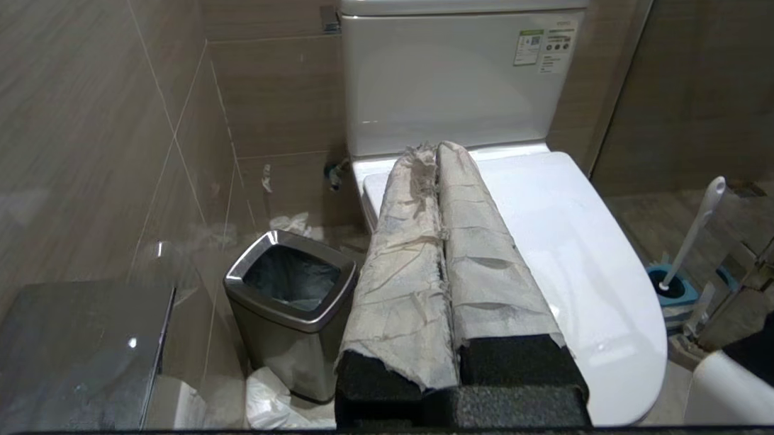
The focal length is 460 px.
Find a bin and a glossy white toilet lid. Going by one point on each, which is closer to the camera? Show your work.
Bin: pixel (290, 278), depth ≈ 97.5 cm
Glossy white toilet lid: pixel (577, 251), depth ≈ 69.1 cm
Compare the depths: 69.1 < 97.5
Closer: glossy white toilet lid
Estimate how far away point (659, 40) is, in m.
1.098
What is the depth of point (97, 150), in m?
0.453
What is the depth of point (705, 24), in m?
1.008
